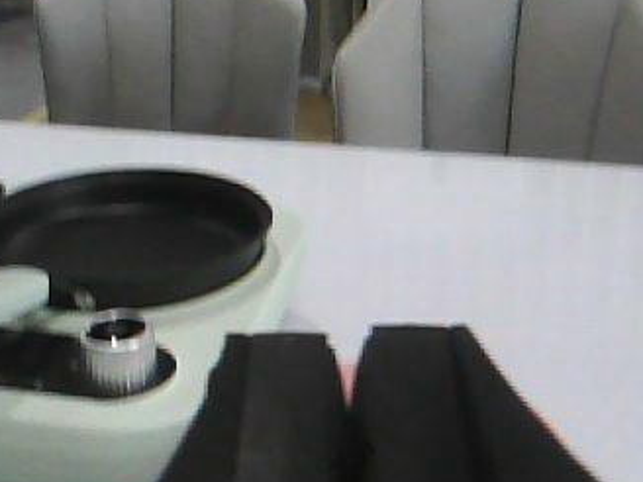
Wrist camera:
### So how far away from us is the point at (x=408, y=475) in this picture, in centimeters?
about 9.2 cm

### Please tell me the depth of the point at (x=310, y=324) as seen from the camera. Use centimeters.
about 59.5 cm

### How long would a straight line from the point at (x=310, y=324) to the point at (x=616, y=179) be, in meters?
about 0.390 m

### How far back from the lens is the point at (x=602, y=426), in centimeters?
about 50.8 cm

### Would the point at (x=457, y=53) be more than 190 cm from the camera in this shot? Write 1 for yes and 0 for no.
0

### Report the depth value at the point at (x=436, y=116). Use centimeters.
about 134.5 cm

